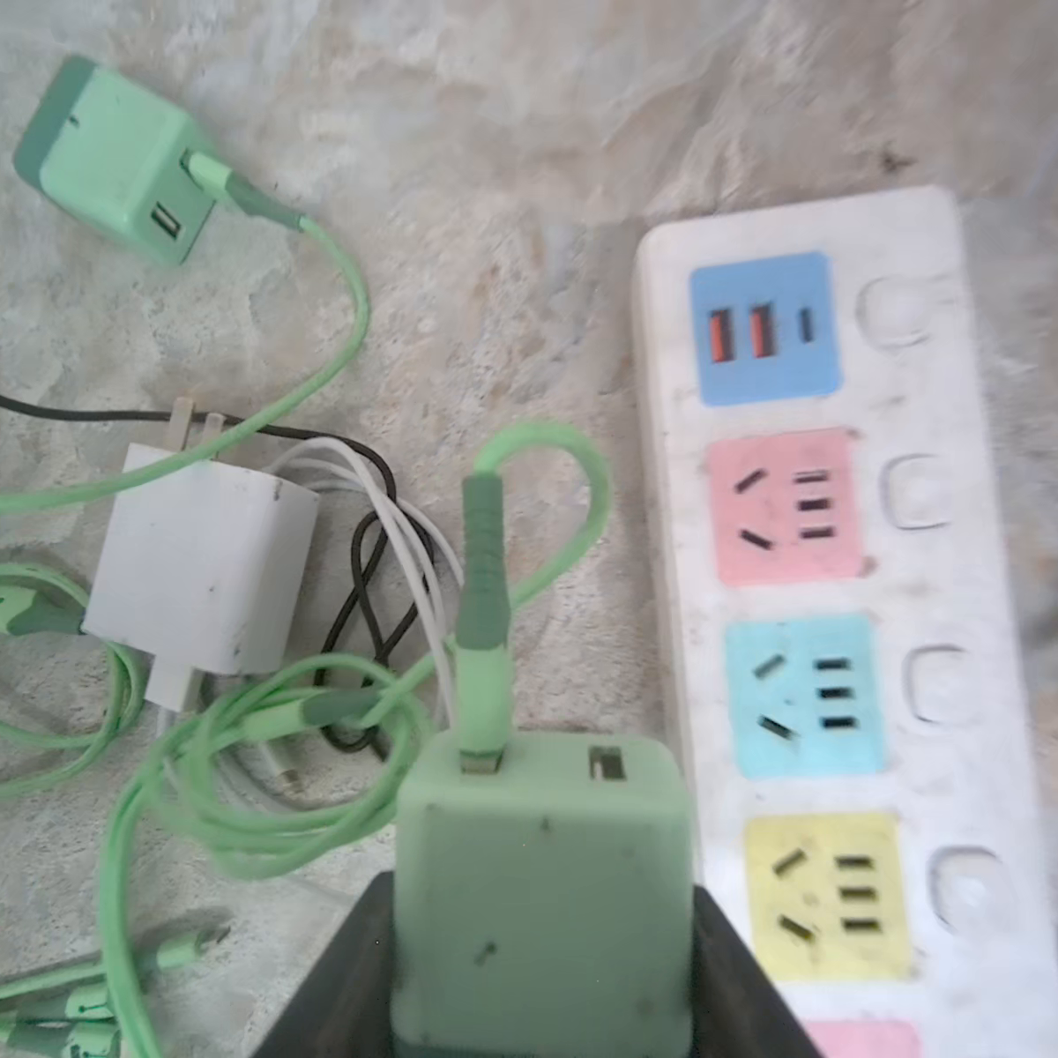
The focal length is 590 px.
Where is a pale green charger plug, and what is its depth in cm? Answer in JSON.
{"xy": [537, 852], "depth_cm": 7.7}
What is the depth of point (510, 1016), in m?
0.08
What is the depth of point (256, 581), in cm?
16.1
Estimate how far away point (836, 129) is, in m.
0.18
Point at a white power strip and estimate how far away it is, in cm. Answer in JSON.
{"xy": [838, 596], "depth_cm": 14.2}
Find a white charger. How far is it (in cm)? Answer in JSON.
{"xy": [206, 567], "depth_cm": 16.1}
